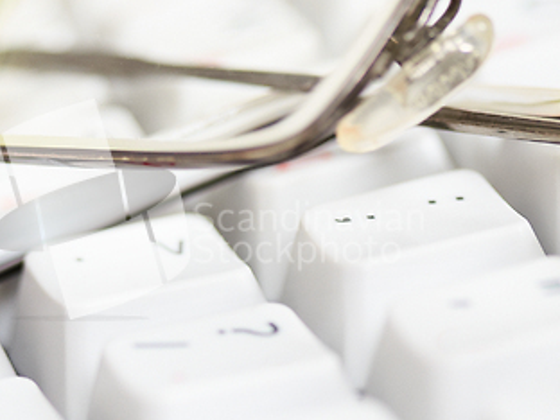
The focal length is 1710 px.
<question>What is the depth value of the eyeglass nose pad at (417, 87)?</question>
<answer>Roughly 4.6 in</answer>
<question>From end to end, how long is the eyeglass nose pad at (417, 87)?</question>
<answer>Roughly 0.5 in</answer>
